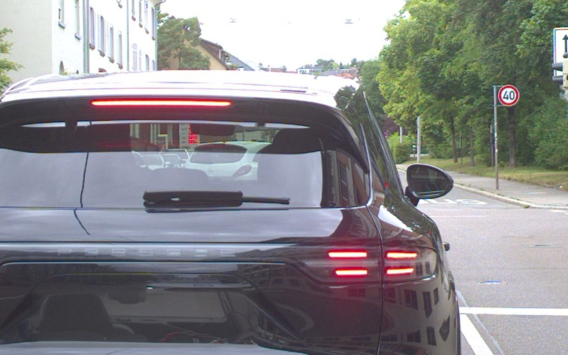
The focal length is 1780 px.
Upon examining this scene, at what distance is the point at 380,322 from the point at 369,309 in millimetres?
90

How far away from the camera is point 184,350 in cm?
530

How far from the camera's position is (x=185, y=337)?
5.31m

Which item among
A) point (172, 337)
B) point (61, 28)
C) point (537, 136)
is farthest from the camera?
point (537, 136)

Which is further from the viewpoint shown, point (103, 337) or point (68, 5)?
point (68, 5)

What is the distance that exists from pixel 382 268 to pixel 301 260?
0.82 feet

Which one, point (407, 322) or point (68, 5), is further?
point (68, 5)

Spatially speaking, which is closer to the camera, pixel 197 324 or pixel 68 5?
pixel 197 324

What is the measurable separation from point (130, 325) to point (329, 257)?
2.05ft

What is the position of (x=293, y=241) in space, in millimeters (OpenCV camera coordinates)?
(29, 197, 5522)

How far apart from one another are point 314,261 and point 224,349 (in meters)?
0.38

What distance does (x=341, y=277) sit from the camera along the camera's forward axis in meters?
5.45

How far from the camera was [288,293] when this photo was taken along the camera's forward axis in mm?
5377

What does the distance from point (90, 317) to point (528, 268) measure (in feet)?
43.5

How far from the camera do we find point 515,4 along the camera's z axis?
55837mm

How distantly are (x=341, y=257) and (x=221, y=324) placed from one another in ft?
1.37

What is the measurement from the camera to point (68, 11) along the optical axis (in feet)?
226

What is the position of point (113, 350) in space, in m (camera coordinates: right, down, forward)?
(-0.51, 0.51, 5.37)

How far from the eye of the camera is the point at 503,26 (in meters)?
55.1

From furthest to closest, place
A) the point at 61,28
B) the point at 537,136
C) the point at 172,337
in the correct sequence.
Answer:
the point at 537,136 → the point at 61,28 → the point at 172,337

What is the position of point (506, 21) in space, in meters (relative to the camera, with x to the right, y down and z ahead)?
(7.13, -4.95, 56.73)

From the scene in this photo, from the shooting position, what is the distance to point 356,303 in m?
5.35

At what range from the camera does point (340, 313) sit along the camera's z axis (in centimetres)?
540
